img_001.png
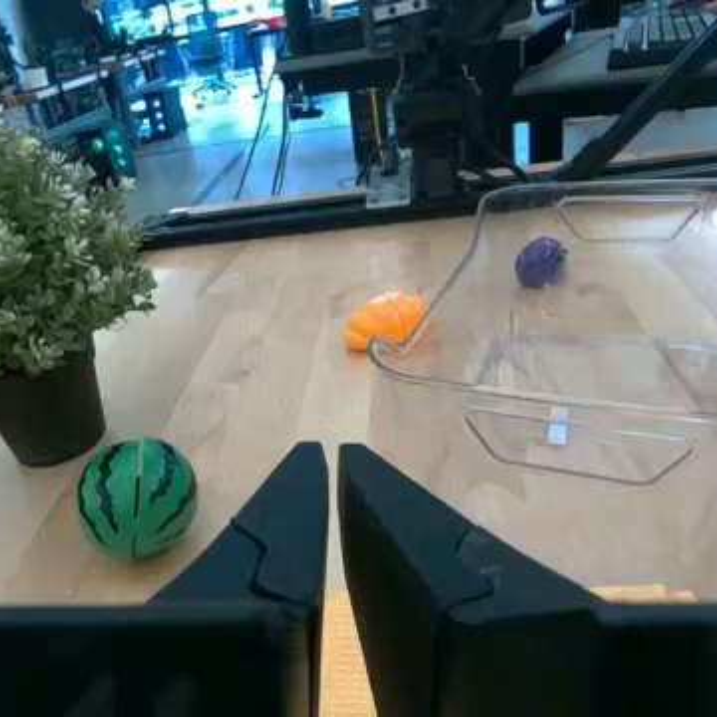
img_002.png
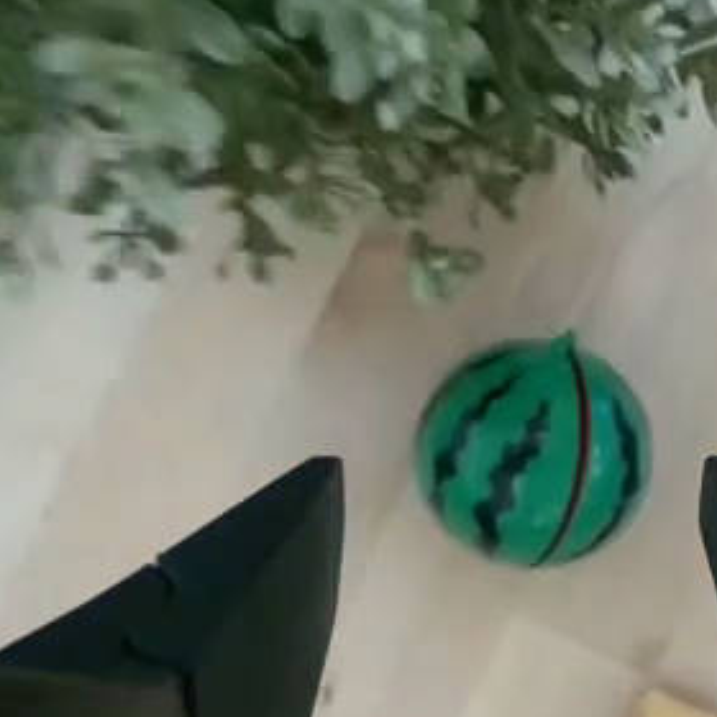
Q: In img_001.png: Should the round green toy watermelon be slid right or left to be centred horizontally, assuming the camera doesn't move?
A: right
